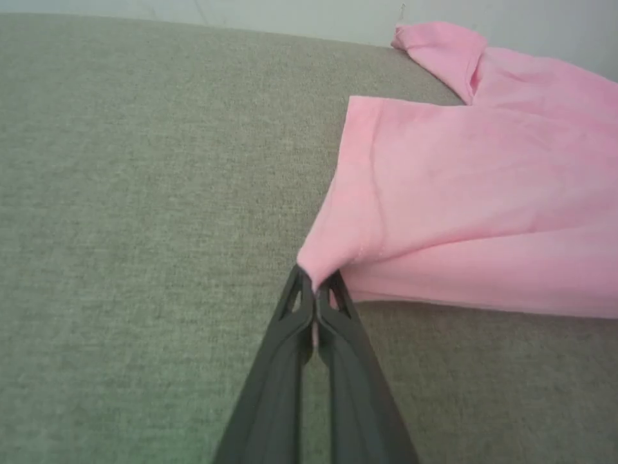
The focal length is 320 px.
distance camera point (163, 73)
Approx. 0.218 metres
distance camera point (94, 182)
Approx. 0.153 metres
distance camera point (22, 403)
Approx. 0.104 metres
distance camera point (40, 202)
Approx. 0.146 metres
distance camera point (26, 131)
Approx. 0.175 metres
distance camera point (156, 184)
Approx. 0.154 metres
